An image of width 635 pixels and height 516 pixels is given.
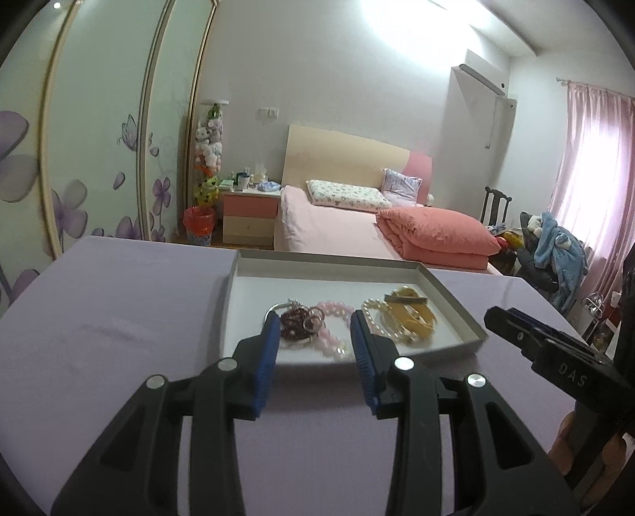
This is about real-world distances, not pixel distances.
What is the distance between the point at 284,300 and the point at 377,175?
212.2 cm

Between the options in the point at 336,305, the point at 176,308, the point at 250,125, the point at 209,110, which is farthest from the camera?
the point at 250,125

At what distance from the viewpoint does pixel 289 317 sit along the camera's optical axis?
282 millimetres

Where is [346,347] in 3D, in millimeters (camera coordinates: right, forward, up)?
(33, 261, -100)

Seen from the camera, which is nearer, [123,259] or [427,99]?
[123,259]

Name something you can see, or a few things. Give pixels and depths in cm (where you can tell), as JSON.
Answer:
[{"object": "dark clip", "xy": [406, 299], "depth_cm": 30.7}, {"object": "yellow band", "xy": [415, 317]}, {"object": "red bin", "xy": [200, 224], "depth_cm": 172.8}, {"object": "silver ring", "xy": [314, 322]}, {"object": "shallow grey-rimmed white tray", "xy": [234, 277]}, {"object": "lilac tablecloth", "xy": [115, 317], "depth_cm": 22.0}]

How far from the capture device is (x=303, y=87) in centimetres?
176.8

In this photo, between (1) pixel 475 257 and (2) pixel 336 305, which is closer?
(2) pixel 336 305

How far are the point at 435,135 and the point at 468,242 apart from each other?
1.553 m

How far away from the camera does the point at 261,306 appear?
303 millimetres

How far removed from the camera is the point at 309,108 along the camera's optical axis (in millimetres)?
1868

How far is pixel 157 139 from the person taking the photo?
1200 millimetres

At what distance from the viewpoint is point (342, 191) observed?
6.332 feet

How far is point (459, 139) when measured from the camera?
7.194ft

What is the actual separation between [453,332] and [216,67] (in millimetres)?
2386

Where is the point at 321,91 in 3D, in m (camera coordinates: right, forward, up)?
(0.036, 1.808, 1.463)

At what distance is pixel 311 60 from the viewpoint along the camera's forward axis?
1.649 m

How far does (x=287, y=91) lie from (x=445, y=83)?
1688mm
